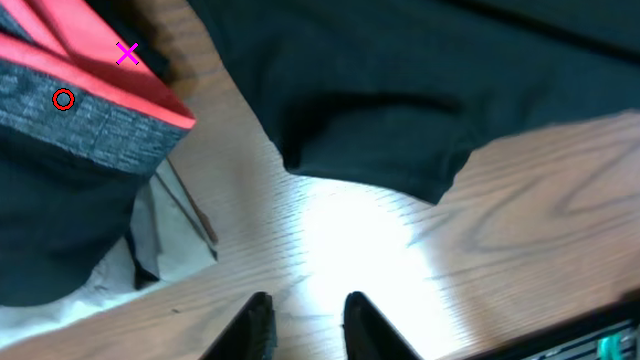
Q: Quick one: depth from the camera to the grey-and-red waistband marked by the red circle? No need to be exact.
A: 18 cm
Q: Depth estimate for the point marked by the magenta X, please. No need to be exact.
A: 20 cm
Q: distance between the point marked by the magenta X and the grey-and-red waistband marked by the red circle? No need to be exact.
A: 4 cm
